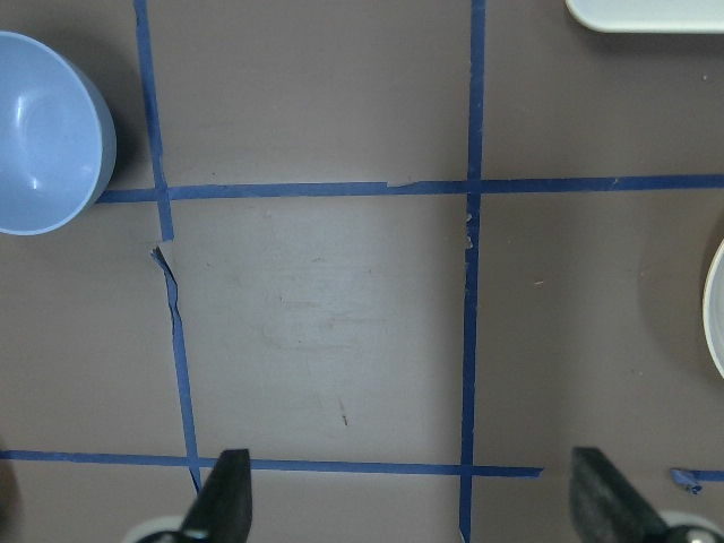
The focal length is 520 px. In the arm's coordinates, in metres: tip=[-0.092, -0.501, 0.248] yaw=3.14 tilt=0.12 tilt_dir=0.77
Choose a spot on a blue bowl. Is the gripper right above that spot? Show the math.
Blue bowl: pixel (45, 136)
Spot straight below the gripper: (411, 282)
Gap right in the picture ~ -0.276 m
Gap up in the picture ~ 0.118 m
Picture right, in the arm's axes = (cos(yaw), sin(yaw)) = (cos(3.14), sin(3.14)) = (-1.000, 0.002)
Picture up, in the arm's axes = (-sin(yaw), cos(yaw)) = (-0.002, -1.000)
Move = gap right * picture right + gap up * picture up = -0.276 * (-1.000, 0.002) + 0.118 * (-0.002, -1.000) = (0.276, -0.119) m
Goal = tip + move = (-0.092, -0.501) + (0.276, -0.119) = (0.184, -0.620) m
Length of the move = sqrt(0.276**2 + (-0.119)**2) = 0.301 m
Lined up (within 0.02 m)? 0.301 >= 0.02, so no
